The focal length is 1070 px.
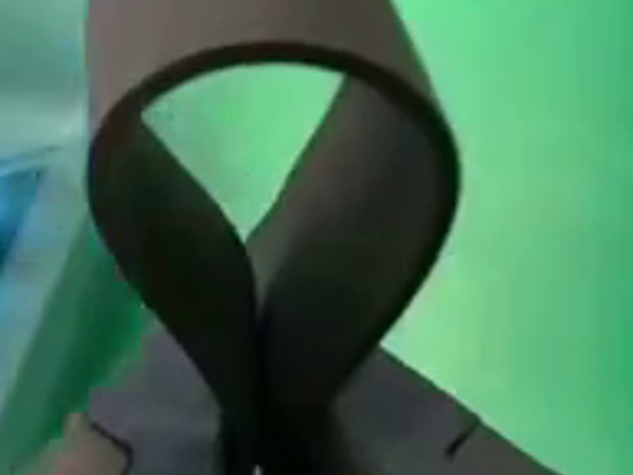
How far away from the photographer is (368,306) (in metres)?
0.080

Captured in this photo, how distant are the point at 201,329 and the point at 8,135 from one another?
1.200 feet

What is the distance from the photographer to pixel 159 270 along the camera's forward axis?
7.6cm

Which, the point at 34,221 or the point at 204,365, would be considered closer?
the point at 204,365

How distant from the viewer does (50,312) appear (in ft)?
0.993

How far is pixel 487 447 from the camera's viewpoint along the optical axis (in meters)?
0.073

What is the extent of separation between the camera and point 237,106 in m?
0.426

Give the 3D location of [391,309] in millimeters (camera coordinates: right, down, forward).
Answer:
(5, 5, 79)

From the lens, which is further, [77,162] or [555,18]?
[555,18]

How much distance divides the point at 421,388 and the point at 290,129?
13.32 inches

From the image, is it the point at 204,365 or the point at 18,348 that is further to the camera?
the point at 18,348

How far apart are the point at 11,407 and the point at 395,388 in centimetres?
22.7

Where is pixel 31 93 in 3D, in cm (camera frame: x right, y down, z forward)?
(-11.8, -5.9, 42.4)

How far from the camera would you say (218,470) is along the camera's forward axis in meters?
0.068

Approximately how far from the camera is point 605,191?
381mm

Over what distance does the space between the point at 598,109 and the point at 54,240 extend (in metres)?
0.210

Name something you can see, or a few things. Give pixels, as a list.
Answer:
- black rubber band (273, 139)

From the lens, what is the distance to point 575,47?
42.5cm
